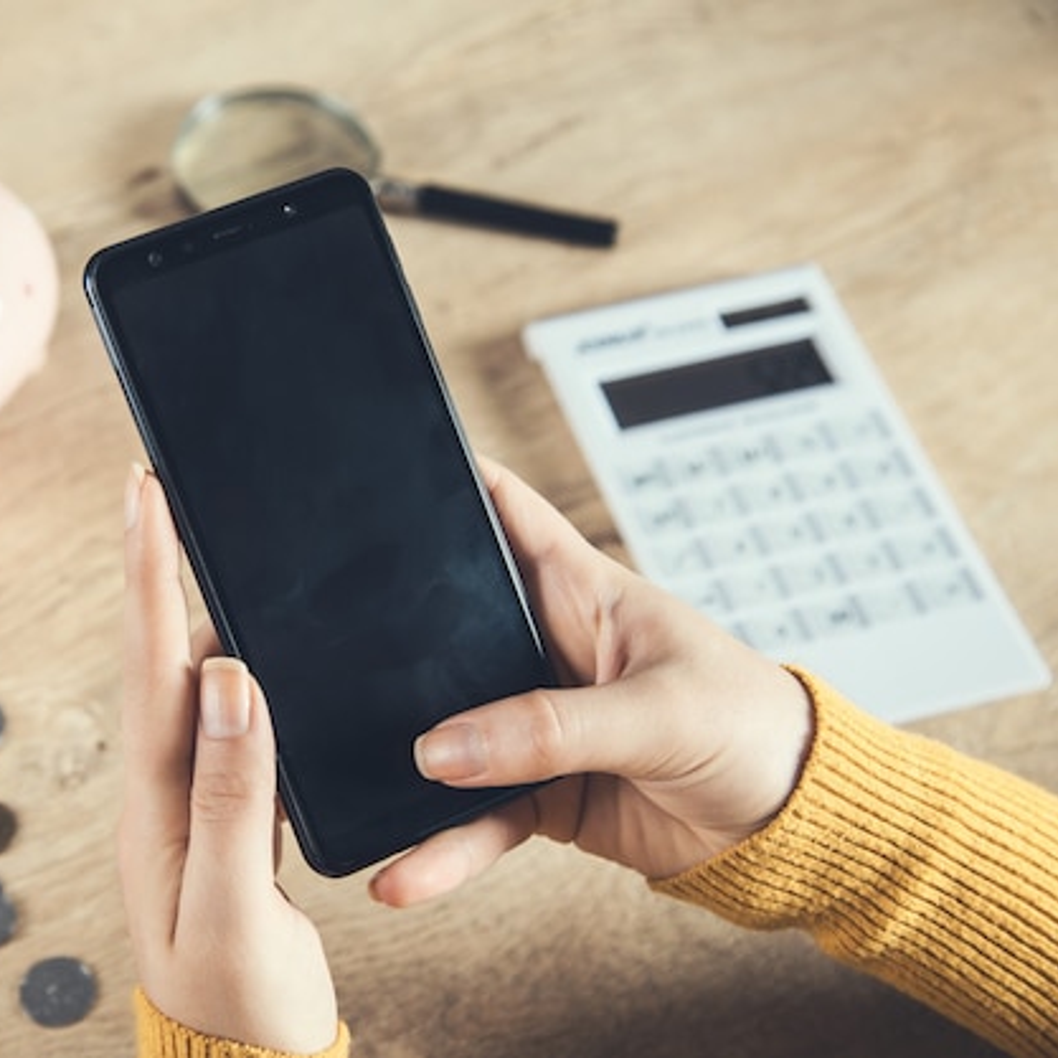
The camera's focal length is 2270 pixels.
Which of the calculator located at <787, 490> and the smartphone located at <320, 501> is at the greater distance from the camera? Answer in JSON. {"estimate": "calculator"}
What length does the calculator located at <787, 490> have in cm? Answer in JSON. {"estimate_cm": 16.7}
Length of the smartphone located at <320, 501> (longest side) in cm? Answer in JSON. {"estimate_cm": 16.1}
